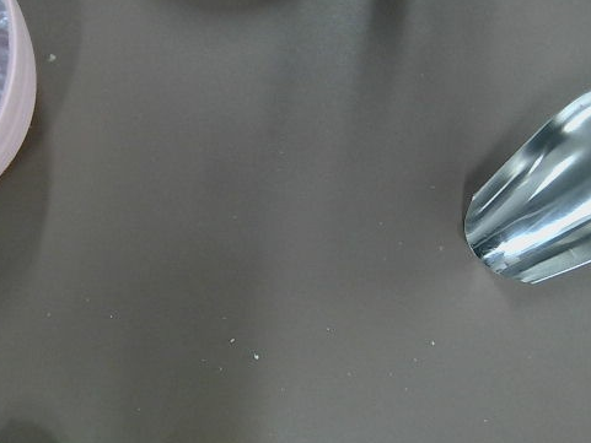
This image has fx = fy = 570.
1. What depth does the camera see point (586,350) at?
14.8 inches
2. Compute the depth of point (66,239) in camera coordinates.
15.1 inches
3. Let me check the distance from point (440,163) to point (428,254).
2.5 inches
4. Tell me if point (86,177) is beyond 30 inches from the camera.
no
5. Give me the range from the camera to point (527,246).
14.7 inches
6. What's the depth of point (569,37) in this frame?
15.8 inches
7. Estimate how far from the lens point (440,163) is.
15.4 inches
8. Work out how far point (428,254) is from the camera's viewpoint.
15.1 inches
